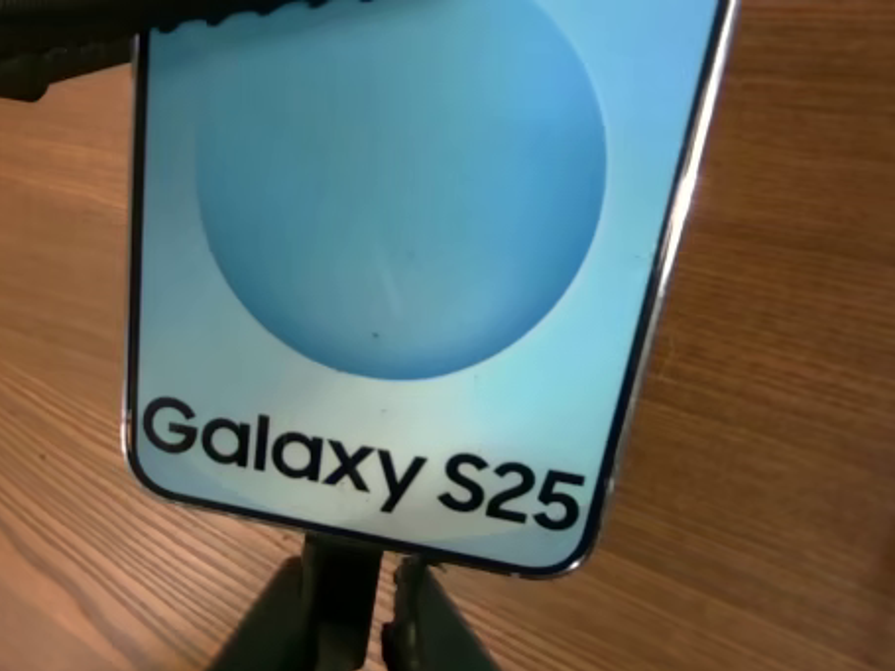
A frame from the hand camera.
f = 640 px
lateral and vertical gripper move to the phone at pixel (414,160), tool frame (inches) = right: 0.3, up: 2.4
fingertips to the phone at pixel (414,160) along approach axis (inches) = 0.2
